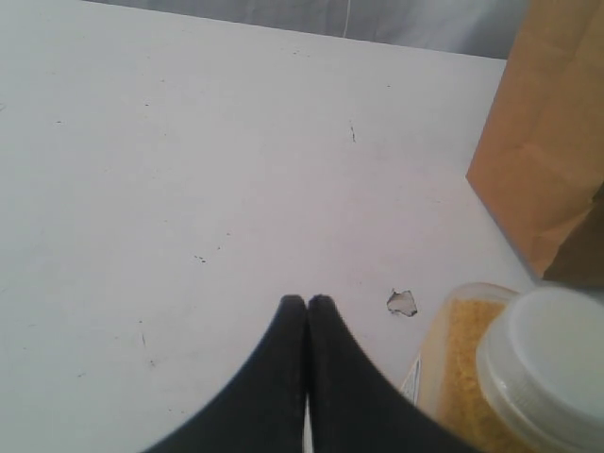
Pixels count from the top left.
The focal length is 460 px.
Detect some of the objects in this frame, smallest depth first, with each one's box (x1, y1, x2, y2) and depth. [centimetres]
plastic jar with white lid: [403, 283, 604, 452]; 12.0 cm
brown paper bag: [467, 0, 604, 286]; 33.4 cm

